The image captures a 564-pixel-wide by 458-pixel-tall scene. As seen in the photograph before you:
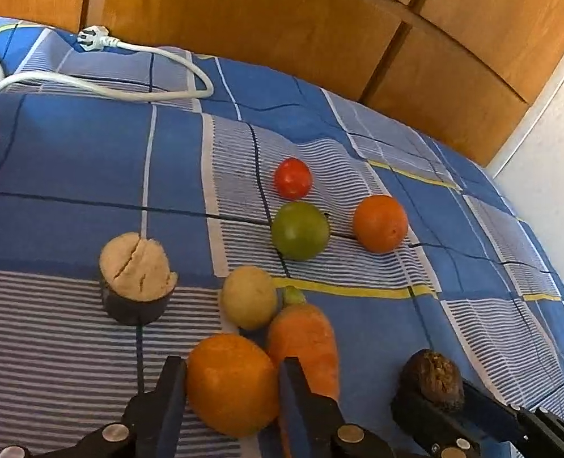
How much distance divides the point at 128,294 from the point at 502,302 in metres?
0.319

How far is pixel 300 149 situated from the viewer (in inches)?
11.74

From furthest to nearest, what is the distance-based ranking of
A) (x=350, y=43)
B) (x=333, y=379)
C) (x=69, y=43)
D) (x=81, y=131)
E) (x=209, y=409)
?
1. (x=350, y=43)
2. (x=69, y=43)
3. (x=81, y=131)
4. (x=333, y=379)
5. (x=209, y=409)

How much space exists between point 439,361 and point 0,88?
332mm

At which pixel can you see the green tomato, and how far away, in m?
(300,230), 0.189 m

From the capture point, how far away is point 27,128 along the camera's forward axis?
176 millimetres

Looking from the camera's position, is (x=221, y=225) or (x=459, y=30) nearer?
(x=221, y=225)

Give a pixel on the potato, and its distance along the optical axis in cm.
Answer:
(249, 297), 14.8 cm

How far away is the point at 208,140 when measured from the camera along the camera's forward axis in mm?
239

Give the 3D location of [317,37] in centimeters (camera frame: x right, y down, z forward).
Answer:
(5.4, -24.9, 40.4)

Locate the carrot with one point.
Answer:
[305,351]

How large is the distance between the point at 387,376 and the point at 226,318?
0.302 ft

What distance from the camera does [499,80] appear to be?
0.505 m

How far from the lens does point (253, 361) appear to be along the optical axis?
11.2 centimetres

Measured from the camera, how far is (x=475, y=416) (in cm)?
15.3

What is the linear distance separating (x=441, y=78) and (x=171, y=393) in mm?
575

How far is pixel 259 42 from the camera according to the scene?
1.280ft

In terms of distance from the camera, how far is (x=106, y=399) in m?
0.105

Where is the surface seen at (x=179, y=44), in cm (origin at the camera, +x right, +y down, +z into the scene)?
(-11.2, -22.5, 36.4)

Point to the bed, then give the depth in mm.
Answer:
[517, 277], 343 mm

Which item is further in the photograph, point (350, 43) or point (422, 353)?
point (350, 43)
